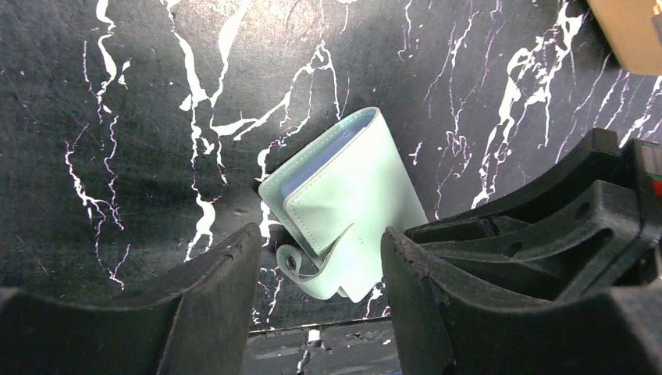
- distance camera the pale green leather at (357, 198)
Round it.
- roughly 18 cm
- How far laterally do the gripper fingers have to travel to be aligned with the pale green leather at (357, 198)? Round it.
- right by 2 cm
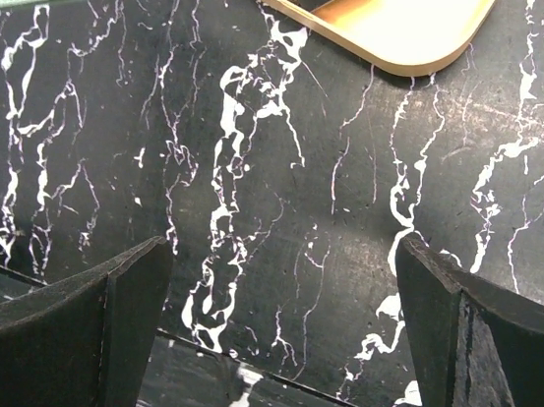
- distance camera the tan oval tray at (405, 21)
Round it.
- roughly 27 cm
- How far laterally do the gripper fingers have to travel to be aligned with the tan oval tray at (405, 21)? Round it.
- right by 8 cm
